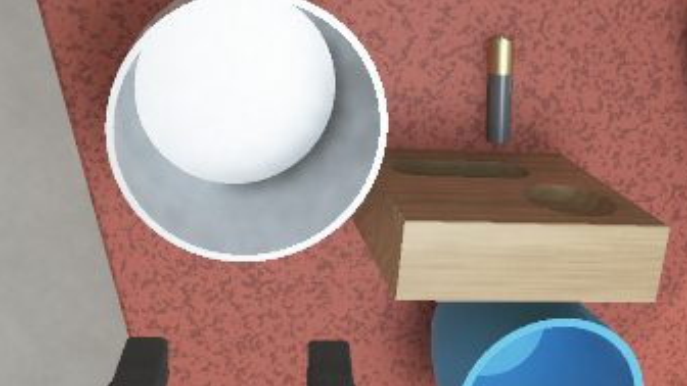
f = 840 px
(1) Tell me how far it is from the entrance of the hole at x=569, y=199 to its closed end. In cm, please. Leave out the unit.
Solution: 0.6
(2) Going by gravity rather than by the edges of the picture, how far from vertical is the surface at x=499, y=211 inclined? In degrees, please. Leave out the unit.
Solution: 0
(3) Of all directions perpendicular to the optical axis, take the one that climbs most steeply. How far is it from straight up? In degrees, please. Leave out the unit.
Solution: 67
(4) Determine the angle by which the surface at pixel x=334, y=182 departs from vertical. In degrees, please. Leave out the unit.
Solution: 3
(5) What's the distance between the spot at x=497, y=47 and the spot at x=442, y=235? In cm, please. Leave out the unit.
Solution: 10.1
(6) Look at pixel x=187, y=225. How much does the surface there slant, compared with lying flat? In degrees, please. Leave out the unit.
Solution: 88
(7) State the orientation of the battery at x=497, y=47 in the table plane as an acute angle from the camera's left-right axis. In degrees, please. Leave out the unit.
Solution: 89
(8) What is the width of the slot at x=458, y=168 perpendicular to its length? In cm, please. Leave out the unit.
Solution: 2.2
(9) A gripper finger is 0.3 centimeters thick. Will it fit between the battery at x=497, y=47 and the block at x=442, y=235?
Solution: Yes.
